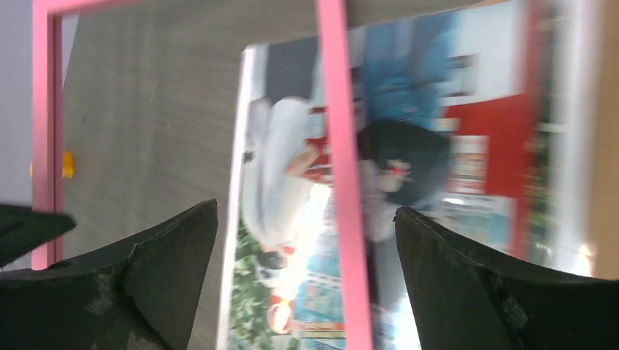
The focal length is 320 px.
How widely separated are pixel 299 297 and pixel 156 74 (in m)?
0.340

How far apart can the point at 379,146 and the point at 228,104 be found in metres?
0.183

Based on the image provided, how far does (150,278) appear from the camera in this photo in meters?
0.089

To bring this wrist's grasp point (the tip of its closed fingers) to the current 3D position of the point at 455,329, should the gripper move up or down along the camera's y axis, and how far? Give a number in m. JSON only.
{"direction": "down", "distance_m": 0.026}

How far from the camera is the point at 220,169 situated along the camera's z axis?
1.163ft

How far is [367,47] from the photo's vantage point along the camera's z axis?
28.0 cm

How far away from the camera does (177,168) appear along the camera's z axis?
38.8 cm

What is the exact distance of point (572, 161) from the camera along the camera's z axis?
0.208 m

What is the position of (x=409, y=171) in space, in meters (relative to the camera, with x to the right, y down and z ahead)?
(0.079, -0.004, 0.256)

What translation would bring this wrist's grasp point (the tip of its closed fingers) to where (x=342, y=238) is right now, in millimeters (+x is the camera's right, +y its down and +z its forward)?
(30, 36, 119)

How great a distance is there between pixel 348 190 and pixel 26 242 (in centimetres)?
26.4

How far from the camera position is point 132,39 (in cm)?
44.9

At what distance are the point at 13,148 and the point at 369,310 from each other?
25.83 inches

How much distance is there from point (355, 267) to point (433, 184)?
93mm

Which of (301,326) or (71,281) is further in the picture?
(301,326)

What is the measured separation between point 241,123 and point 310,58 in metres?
0.101

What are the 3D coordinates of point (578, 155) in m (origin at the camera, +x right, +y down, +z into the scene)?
(0.176, -0.014, 0.206)

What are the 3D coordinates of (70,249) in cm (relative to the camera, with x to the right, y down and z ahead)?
(-38.1, 11.6, 49.4)

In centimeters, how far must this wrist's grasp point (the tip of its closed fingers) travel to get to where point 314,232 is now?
14.6

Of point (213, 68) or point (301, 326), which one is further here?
point (213, 68)

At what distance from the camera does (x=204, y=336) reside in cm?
35.2

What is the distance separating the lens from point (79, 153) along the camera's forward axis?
0.496m

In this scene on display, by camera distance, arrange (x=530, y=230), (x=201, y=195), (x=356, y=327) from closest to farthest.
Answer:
(x=530, y=230)
(x=356, y=327)
(x=201, y=195)

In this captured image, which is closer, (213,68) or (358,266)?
(358,266)

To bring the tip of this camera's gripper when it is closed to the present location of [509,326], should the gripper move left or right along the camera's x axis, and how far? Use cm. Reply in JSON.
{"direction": "right", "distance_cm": 4.4}

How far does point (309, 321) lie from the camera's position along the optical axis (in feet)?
0.947

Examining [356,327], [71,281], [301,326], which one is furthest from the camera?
[301,326]
